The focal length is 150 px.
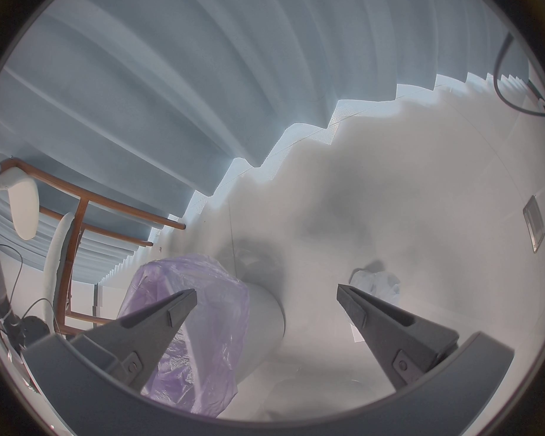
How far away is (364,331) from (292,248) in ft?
0.897

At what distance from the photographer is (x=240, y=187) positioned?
0.479 meters

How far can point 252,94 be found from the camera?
11.84 inches

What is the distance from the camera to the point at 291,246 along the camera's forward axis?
0.339 meters

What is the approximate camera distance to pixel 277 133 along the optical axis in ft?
1.382

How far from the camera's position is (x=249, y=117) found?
0.331 meters

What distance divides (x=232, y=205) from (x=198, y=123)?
10.34 inches

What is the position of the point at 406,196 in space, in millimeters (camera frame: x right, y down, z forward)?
(273, -43, 248)

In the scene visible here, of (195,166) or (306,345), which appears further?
(195,166)

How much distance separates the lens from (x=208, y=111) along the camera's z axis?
0.263m

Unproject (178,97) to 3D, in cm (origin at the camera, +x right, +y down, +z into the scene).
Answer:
(-21.9, -28.4, 26.3)

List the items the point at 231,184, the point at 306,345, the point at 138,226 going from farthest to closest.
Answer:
the point at 138,226 → the point at 231,184 → the point at 306,345

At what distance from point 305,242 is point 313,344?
214 millimetres

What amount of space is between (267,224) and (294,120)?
31.4 cm

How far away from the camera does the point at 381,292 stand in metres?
0.178

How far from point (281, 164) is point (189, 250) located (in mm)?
445

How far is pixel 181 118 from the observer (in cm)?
31.9

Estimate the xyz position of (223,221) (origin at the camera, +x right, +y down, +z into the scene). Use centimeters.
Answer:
(-15.7, 1.2, 47.3)

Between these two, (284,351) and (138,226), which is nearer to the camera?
(284,351)

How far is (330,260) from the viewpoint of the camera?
0.290 m

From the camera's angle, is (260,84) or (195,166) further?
(195,166)

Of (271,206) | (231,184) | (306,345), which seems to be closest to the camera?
(306,345)

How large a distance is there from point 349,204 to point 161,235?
83.1 cm
